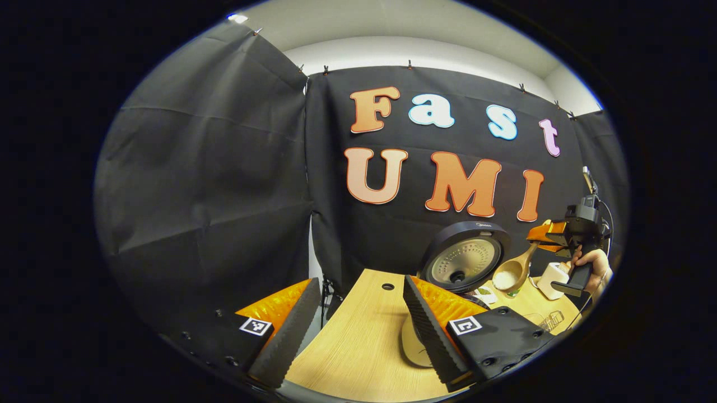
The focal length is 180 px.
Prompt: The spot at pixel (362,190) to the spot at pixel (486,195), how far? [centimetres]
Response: About 63.7 centimetres.

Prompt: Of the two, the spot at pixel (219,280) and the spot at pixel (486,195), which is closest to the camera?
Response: The spot at pixel (219,280).

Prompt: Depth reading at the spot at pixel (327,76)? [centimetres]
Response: About 90.9 centimetres.

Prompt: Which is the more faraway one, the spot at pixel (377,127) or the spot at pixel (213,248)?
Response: The spot at pixel (377,127).

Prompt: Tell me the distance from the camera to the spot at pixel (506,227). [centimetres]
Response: About 68.1 centimetres.

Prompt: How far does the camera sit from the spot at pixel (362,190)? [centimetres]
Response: About 91.1 centimetres.

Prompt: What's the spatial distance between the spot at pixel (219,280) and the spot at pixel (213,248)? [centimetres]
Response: About 14.2 centimetres.

